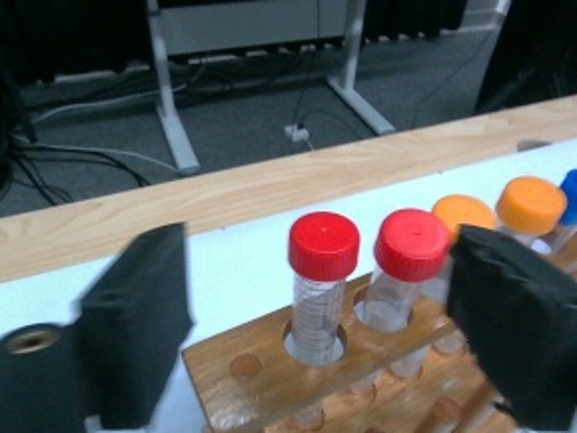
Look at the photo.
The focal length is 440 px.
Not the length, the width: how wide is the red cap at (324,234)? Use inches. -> The red cap at (324,234) measures 0.7 in across.
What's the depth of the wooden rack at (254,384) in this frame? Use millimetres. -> Relative to the camera, the wooden rack at (254,384) sits at a depth of 142 mm.
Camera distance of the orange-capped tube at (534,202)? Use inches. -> From the viewpoint of this photo, the orange-capped tube at (534,202) is 6.0 in away.
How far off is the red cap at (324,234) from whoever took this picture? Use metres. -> In camera coordinates, the red cap at (324,234) has a depth of 0.118 m.
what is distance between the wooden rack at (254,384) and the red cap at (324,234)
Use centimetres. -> distance from the wooden rack at (254,384) to the red cap at (324,234) is roughly 5.8 cm
